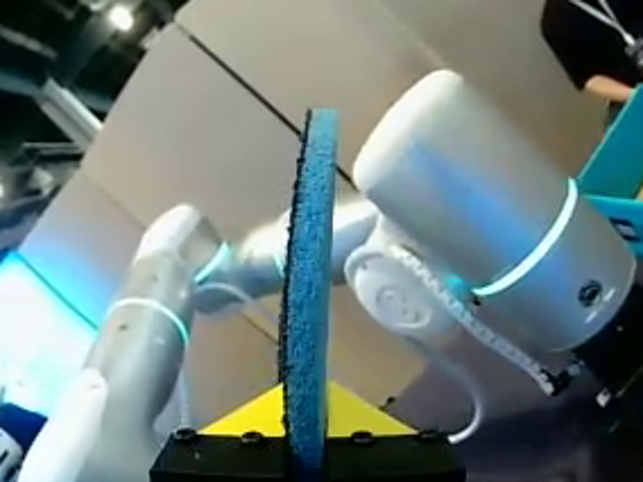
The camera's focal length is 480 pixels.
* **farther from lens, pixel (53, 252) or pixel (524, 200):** pixel (53, 252)
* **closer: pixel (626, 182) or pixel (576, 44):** pixel (626, 182)
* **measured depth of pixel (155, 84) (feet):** 5
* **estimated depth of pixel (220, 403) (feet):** 7
